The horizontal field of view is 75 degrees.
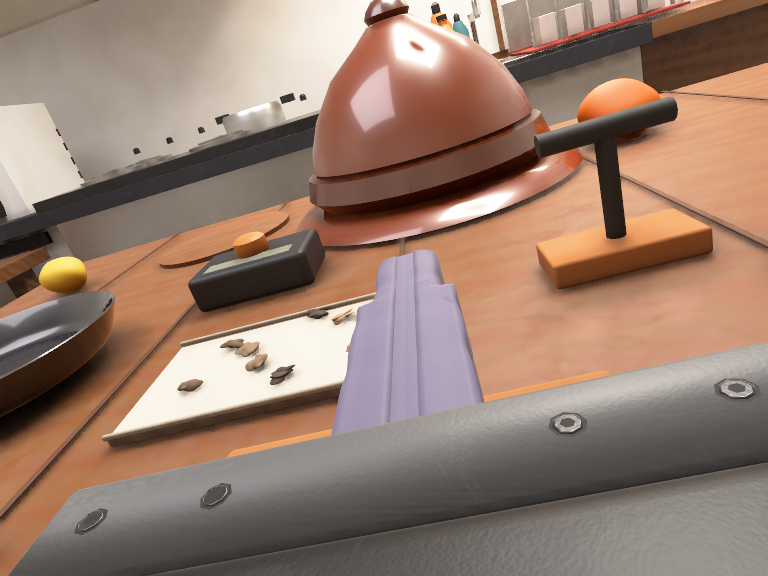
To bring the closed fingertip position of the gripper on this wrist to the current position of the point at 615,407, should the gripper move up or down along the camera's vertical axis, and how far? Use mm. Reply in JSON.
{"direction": "down", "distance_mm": 17}

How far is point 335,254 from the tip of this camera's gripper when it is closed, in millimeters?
497

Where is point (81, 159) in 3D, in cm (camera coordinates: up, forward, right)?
(72.9, 284.4, -171.7)

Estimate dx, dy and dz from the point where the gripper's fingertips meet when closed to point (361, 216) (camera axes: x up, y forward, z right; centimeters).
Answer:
(9.9, 52.0, -4.3)

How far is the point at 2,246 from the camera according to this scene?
2.092 metres

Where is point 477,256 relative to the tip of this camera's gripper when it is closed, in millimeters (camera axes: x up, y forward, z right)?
(31, 334, 86)

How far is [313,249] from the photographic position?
614 millimetres

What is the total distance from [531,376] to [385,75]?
1.632 feet

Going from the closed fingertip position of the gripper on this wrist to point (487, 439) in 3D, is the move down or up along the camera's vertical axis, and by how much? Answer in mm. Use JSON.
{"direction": "down", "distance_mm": 22}

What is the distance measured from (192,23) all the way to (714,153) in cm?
265.9

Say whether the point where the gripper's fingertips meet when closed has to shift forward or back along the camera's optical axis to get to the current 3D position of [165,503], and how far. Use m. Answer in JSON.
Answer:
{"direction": "back", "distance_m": 0.111}

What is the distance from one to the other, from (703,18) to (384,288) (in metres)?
1.960

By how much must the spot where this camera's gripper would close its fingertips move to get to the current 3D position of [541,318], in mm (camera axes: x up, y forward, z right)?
(-24, 186, 106)

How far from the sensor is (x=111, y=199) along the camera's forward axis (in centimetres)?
191.0

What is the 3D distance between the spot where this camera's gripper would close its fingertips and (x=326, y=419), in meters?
0.181

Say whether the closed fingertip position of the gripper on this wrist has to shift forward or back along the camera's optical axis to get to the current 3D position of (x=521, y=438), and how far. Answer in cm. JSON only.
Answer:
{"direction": "back", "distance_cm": 12.0}

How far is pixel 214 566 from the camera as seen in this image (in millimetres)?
61

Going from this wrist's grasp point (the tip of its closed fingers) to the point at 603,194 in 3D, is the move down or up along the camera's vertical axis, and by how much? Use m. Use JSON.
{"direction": "up", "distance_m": 0.072}

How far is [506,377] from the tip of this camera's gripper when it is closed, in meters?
0.160

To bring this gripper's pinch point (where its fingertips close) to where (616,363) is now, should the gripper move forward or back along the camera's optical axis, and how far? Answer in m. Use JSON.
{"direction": "forward", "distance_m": 0.115}
